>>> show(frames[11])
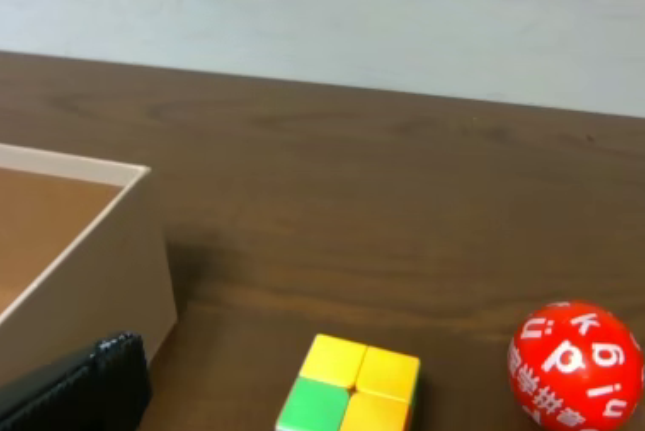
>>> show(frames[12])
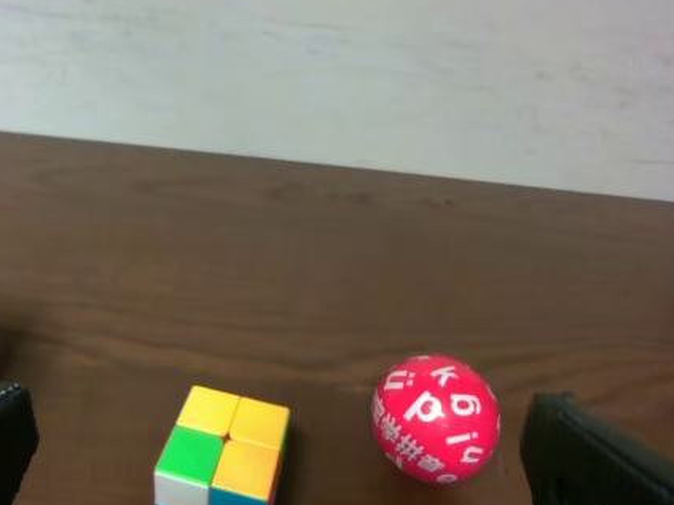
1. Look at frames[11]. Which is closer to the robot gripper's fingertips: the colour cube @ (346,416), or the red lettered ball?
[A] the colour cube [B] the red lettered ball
A
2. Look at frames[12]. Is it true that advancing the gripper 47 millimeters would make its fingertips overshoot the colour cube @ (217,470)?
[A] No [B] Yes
A
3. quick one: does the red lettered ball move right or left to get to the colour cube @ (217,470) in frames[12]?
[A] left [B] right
A
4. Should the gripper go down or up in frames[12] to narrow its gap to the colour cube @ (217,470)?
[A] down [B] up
A
